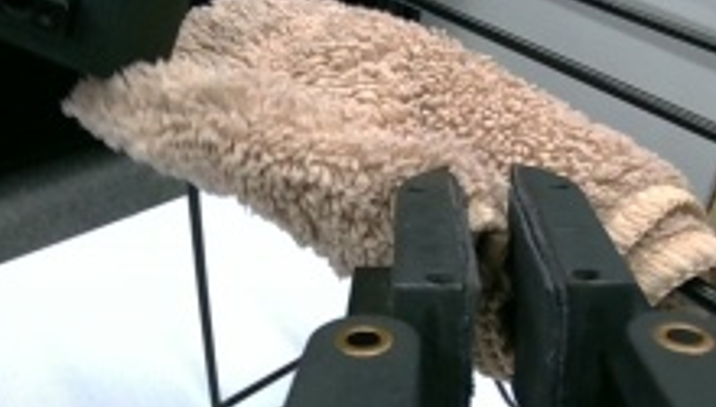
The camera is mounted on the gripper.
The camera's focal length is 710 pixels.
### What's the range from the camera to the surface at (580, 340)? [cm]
It's about 7.3 cm away.

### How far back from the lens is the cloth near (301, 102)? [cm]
I'd say 11.9 cm.

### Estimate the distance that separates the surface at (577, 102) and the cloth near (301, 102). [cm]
I'd say 151.3 cm.

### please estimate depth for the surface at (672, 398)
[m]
It's about 0.058 m away.

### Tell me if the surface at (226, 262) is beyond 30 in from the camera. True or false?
False

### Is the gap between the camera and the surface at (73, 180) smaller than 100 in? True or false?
True

